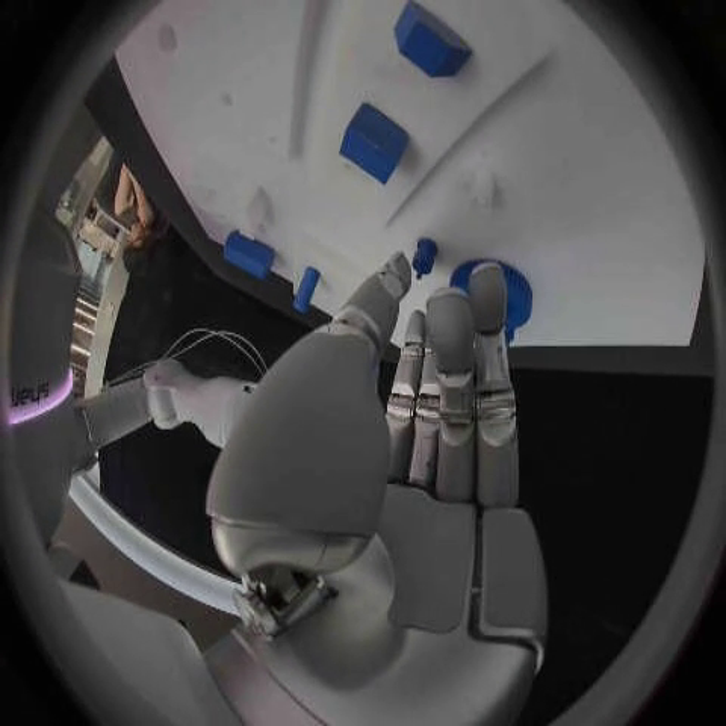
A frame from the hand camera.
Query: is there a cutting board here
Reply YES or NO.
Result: NO
